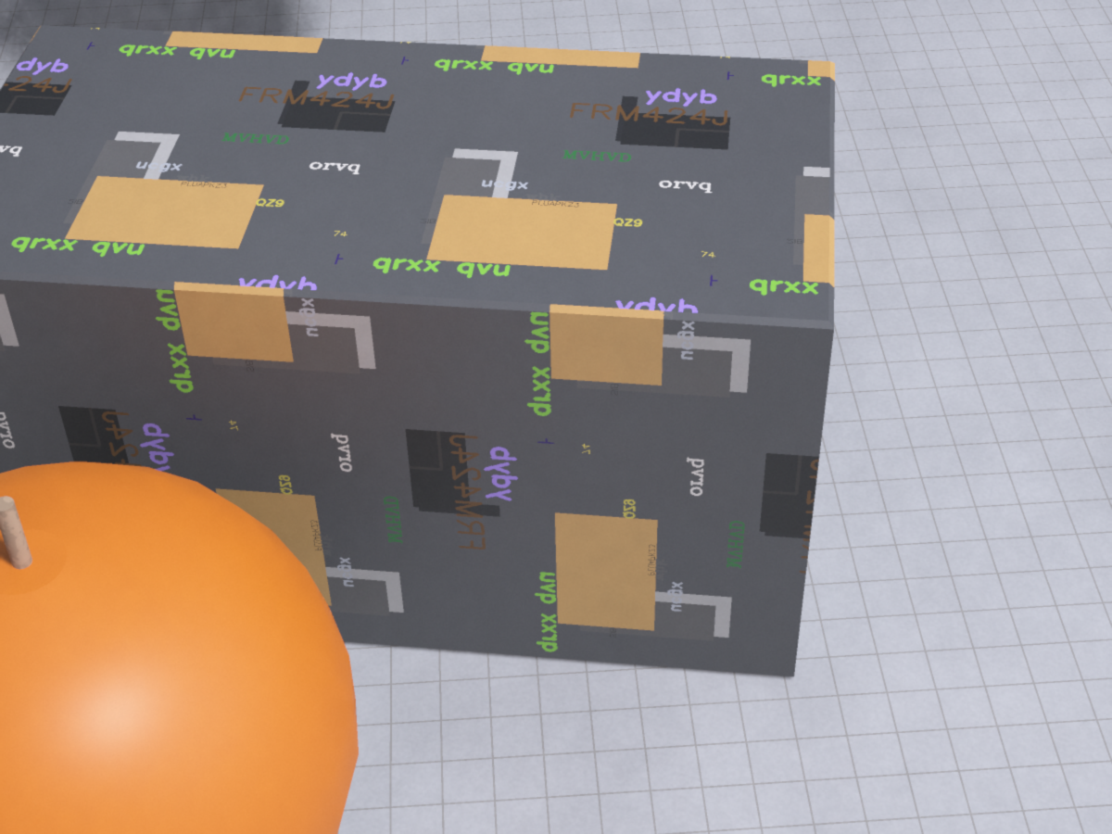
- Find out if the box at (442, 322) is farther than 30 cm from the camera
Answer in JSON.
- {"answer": false}
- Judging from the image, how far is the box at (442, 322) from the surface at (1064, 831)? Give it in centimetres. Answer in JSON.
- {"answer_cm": 12.2}
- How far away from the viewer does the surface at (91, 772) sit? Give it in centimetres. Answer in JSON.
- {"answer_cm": 20.8}
